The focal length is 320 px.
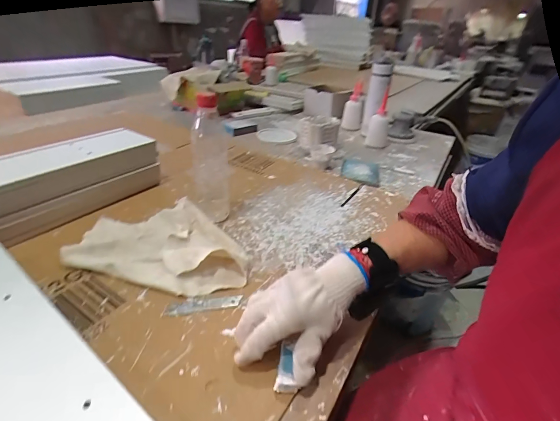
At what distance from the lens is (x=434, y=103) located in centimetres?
205.4

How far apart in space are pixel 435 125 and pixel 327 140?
0.453 metres

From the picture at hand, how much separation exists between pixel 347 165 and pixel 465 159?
6.596 feet

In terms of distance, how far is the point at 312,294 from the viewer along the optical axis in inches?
13.23

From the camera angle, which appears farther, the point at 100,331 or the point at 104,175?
the point at 104,175

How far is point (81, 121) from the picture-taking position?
1.087 metres

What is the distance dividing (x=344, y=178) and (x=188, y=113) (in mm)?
761

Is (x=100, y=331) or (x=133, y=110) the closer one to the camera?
(x=100, y=331)

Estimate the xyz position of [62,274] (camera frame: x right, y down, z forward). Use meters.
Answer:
(-0.311, 0.091, 0.453)

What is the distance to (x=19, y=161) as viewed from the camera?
524 millimetres

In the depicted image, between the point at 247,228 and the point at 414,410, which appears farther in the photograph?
the point at 247,228

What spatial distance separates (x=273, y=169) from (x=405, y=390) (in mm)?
564

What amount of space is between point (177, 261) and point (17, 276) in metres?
0.189

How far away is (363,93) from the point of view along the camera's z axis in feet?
3.843

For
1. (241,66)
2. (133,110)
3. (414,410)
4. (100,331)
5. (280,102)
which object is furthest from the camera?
(241,66)

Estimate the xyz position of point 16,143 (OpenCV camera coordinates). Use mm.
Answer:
(-764, -193, 918)

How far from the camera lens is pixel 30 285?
15.09 inches

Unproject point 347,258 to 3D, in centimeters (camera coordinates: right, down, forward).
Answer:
(7.8, 5.5, 36.6)

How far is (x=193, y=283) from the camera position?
0.446 metres

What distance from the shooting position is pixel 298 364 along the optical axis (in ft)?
1.050

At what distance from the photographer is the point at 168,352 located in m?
0.359

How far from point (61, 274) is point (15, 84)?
5.853 ft

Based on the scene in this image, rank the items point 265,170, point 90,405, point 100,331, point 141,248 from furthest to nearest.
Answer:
point 265,170, point 141,248, point 100,331, point 90,405
